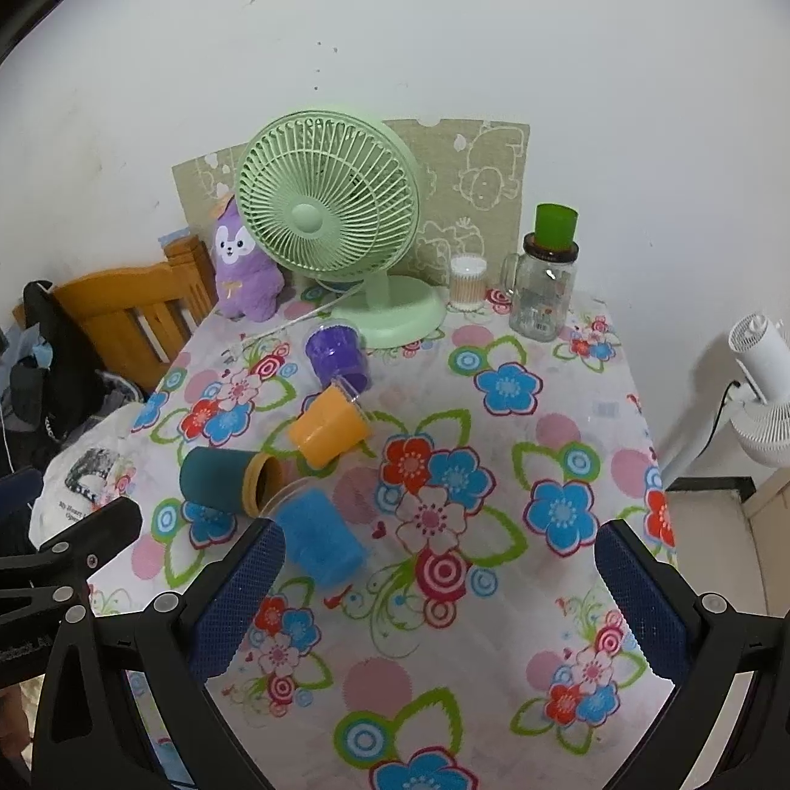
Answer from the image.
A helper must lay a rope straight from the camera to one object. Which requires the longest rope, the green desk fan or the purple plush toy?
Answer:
The purple plush toy
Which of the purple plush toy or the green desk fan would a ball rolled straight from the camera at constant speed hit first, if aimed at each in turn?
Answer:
The green desk fan
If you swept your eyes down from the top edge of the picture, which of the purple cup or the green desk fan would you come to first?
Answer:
The green desk fan
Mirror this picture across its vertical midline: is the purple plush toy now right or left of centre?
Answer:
Right
